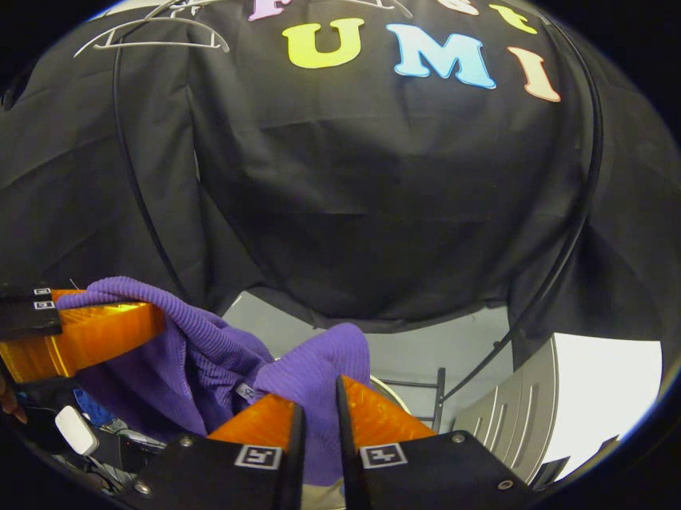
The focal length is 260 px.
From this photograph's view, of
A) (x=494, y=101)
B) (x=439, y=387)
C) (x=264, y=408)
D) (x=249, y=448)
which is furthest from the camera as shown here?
(x=439, y=387)

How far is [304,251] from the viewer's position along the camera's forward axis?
0.98 m

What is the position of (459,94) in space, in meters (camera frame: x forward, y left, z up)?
(0.584, -0.383, 0.569)

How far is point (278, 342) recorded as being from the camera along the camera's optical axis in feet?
3.73

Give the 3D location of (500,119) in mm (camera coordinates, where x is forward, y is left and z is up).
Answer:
(595, -532, 502)

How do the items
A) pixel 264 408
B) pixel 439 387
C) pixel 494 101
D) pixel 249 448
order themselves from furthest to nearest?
pixel 439 387 > pixel 494 101 > pixel 264 408 > pixel 249 448

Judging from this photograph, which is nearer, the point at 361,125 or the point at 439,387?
the point at 361,125

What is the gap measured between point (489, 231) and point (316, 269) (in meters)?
0.72

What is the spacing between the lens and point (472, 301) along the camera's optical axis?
1.17 m

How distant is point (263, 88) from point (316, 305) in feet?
3.47

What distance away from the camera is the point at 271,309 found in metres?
1.24

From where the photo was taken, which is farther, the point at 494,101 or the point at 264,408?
the point at 494,101

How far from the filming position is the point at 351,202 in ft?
2.75

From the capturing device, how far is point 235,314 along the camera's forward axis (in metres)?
1.19

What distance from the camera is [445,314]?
1.22 m

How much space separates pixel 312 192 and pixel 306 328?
76.3cm

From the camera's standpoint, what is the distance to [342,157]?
75.4 centimetres

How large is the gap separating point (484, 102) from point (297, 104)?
0.61m

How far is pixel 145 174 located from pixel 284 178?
1.680ft

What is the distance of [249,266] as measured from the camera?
112.9 centimetres

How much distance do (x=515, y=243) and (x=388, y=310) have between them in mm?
685

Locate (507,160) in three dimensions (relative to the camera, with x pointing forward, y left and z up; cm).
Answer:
(67.9, -57.2, 36.4)

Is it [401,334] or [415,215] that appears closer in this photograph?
[415,215]
